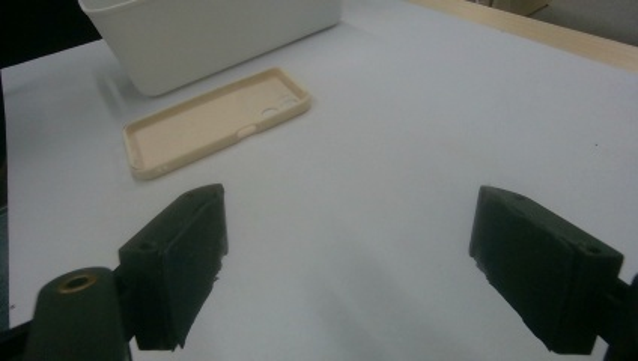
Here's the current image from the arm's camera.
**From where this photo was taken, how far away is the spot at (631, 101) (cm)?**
26.5 centimeters or so.

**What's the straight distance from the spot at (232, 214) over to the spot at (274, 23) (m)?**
About 0.241 meters, straight-line.

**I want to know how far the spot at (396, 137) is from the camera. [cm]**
Estimated at 26.7 centimeters.

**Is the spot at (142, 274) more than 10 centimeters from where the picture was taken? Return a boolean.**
False

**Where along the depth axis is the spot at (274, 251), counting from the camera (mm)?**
Roughly 208 millimeters from the viewpoint.

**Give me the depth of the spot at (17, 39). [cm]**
Estimated at 46.8 centimeters.

